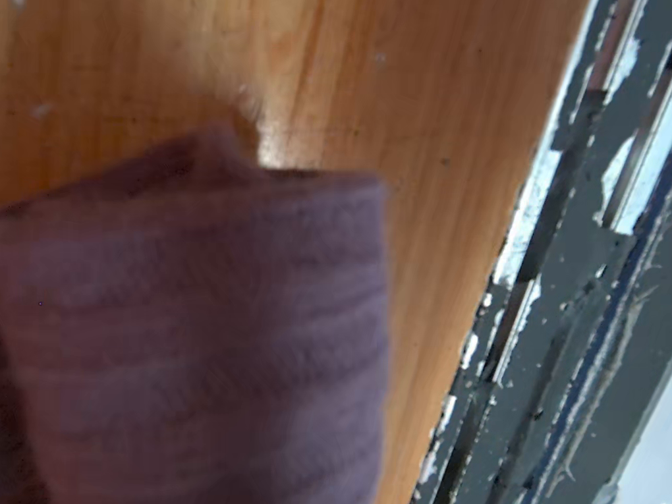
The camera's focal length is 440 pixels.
Relative to the camera, is pixel 551,149 farther off than pixel 47,115? yes
Relative to the camera, is pixel 642,367 farther off than pixel 520,177? yes
Relative to the camera, is pixel 396,412 farther off than pixel 474,135? yes
Pixel 47,115 and pixel 474,135: distance? Answer in a sentence. The real-world distance between pixel 47,115 and pixel 474,135 is approximately 89mm.
What is the distance between the camera and pixel 522,164? Answer in a sentence. Pixel 522,164 lies at roughly 121mm from the camera.
Distance of pixel 520,177 relative to pixel 551,149? Answer in a sentence. Measured in 3D, the distance from pixel 551,149 to pixel 520,177 is 16mm.
What distance separates pixel 642,367 from pixel 522,164? Answer in a sentence. The real-world distance between pixel 642,367 and pixel 522,164 is approximately 122mm.
